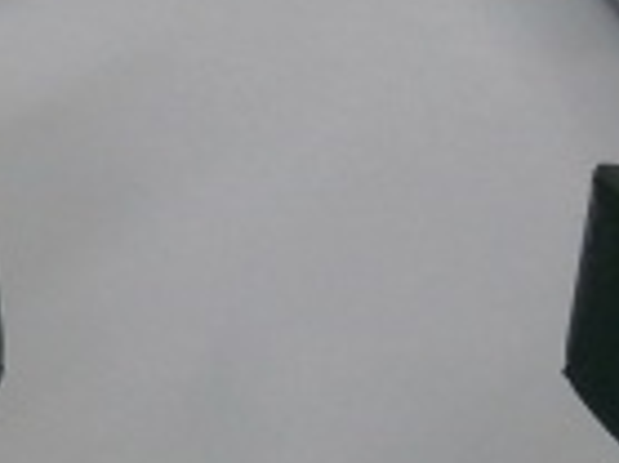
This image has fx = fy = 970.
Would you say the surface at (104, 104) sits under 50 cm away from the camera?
yes
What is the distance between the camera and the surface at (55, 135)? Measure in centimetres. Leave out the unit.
22.0
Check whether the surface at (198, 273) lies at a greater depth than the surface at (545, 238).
no
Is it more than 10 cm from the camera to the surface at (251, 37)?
yes
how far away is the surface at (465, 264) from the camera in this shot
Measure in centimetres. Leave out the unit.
25.2
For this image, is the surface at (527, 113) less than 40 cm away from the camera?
yes
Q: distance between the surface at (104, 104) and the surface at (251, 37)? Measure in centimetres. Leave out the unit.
4.6
